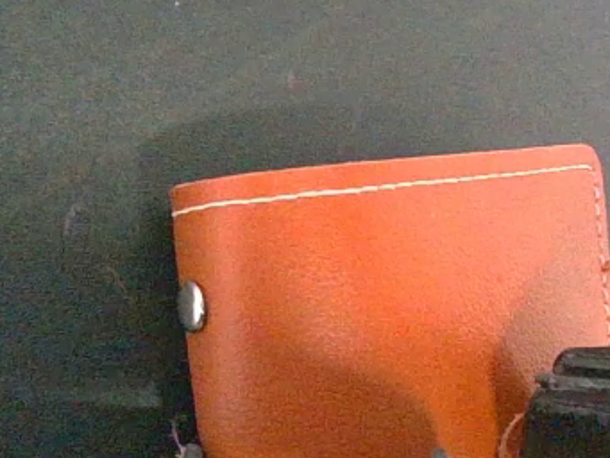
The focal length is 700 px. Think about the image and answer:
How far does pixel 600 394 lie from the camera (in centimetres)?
9.6

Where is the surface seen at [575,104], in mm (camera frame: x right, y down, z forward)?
(55, -25, 142)

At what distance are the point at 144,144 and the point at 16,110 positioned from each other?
0.017 m

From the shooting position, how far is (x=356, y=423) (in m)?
0.092

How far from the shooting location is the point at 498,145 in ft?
0.432

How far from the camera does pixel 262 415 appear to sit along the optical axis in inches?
3.45

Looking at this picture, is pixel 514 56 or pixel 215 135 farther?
pixel 514 56

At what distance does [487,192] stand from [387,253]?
2.1 cm

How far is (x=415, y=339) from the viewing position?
0.319 feet

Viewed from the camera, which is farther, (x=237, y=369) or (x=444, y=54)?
(x=444, y=54)

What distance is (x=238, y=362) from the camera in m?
0.088

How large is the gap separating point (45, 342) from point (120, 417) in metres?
0.014

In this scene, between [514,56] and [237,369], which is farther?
[514,56]

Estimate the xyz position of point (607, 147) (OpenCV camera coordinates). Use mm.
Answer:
(63, -17, 146)

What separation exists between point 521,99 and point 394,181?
0.051 m

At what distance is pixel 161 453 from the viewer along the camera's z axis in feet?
0.317

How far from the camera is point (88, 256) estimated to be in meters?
0.094

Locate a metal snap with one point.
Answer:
(192, 305)
